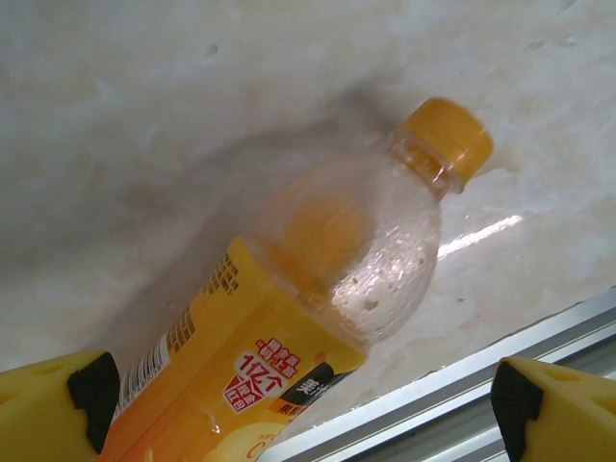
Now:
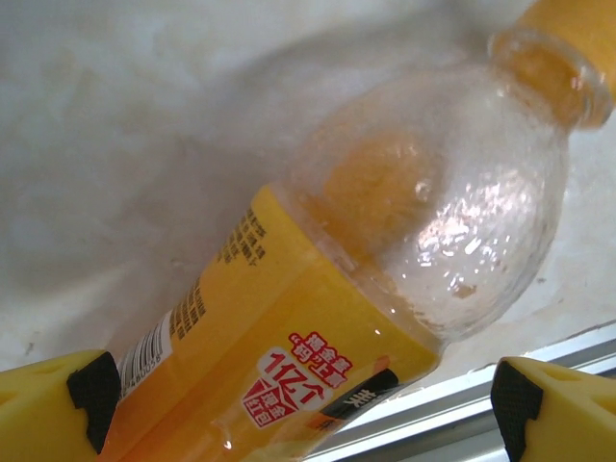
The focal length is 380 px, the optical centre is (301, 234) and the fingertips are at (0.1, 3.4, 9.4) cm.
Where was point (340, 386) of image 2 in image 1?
[292, 376]
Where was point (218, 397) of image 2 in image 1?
[206, 392]
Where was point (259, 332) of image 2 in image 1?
[235, 341]
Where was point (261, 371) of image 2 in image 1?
[237, 369]
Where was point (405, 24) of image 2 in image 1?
[333, 120]
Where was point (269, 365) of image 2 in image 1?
[243, 364]
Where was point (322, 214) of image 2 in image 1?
[278, 256]
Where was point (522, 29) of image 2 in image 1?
[404, 132]
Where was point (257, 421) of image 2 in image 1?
[235, 407]
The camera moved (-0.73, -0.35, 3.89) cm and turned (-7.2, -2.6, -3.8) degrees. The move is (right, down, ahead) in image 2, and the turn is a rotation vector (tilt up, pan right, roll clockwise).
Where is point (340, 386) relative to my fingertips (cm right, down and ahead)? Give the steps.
Match in image 1: (292, 376)
Lens distortion: small
With the camera's turn undone = (292, 376) rotated by (7.2, 2.6, 3.8) degrees = (302, 323)
Shift in y = 323 - 386 = -63 px
Pixels from centre = 323 - 234 = 89 px
Depth = (focal length * move down - pixels from centre * move ahead) / shift = (380 * (-0.35) - 89 * 3.89) / (-63) = (-133 - 346.21) / (-63) = -479.21 / (-63) = 7.6 cm
Right of the camera = (x - centre x) * depth / focal length = (340 - 301) * 7.6 / 380 = 0.8 cm
Down from the camera = (y - centre y) * depth / focal length = (386 - 234) * 7.6 / 380 = 3.0 cm
From the fingertips = (right, down, depth) - fingertips = (0.8, 3.0, 7.6) - (0.1, 3.4, 9.4) = (0.7, -0.4, -1.8) cm
Between the fingers? maybe
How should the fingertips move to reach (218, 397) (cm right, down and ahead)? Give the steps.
Match in image 1: (206, 392)
Lens distortion: small
With the camera's turn undone = (206, 392) rotated by (7.2, 2.6, 3.8) degrees = (219, 332)
Shift in y = 332 - 397 = -65 px
Pixels from centre = 332 - 234 = 98 px
Depth = (focal length * move down - pixels from centre * move ahead) / shift = (380 * (-0.35) - 98 * 3.89) / (-65) = (-133 - 381.22) / (-65) = -514.22 / (-65) = 7.9 cm
Right of the camera = (x - centre x) * depth / focal length = (218 - 301) * 7.9 / 380 = -1.7 cm
Down from the camera = (y - centre y) * depth / focal length = (397 - 234) * 7.9 / 380 = 3.4 cm
From the fingertips = (right, down, depth) - fingertips = (-1.7, 3.4, 7.9) - (0.1, 3.4, 9.4) = (-1.8, 0.0, -1.5) cm
Between the fingers? yes
